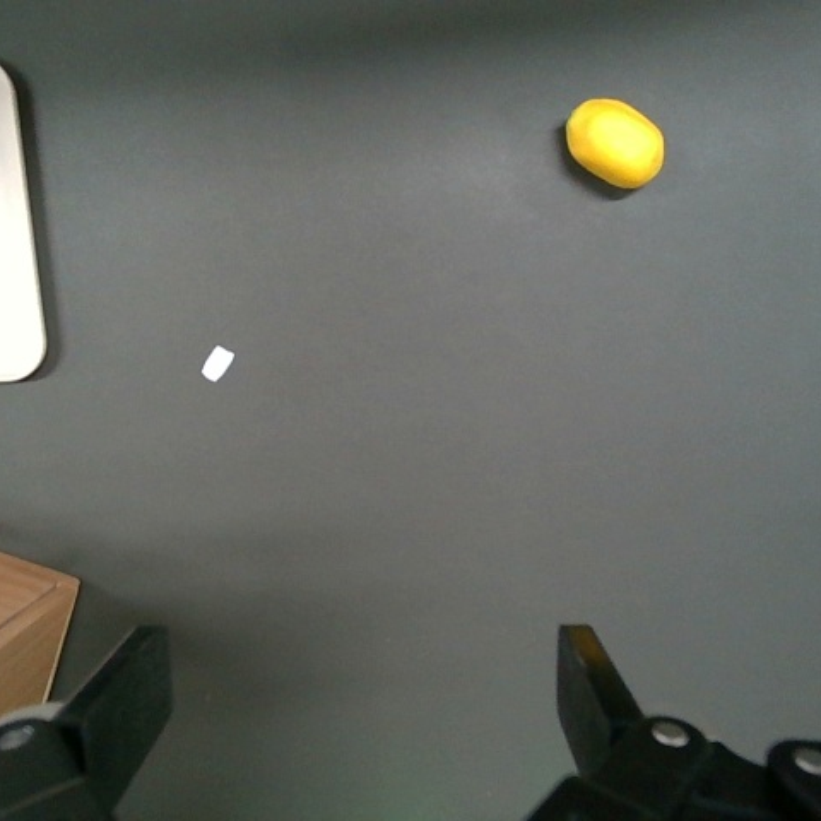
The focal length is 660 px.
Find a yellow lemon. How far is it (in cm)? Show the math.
Position in the image: (616, 141)
Endpoints: (573, 112), (656, 171)
Size in pixels = sqrt((656 - 573)^2 + (171 - 112)^2) = 102 px
Real size: about 7.9 cm
Distance from the camera = focal length * real size / size in pixels = 660 * 7.9 / 102 = 51.1 cm
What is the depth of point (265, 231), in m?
0.552
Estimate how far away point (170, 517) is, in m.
0.588
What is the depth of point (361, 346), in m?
0.565
